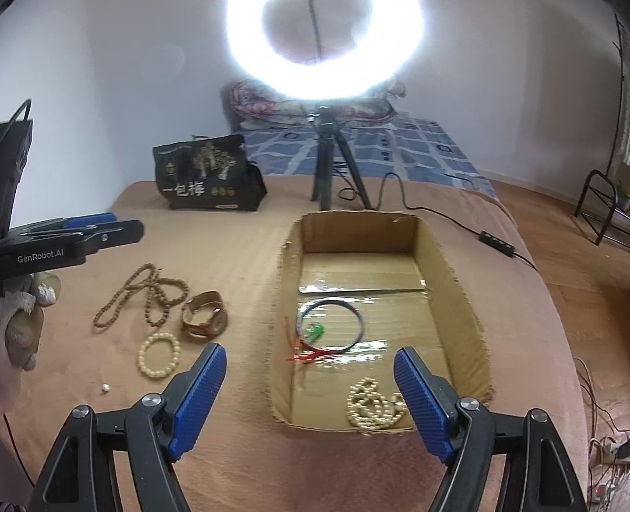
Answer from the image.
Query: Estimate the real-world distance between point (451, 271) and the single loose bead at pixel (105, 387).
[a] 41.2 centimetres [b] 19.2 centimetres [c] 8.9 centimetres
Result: a
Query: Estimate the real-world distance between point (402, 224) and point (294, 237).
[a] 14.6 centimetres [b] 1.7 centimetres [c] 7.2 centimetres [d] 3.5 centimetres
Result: a
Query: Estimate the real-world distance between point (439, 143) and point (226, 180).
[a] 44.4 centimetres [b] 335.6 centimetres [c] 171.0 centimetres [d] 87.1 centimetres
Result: d
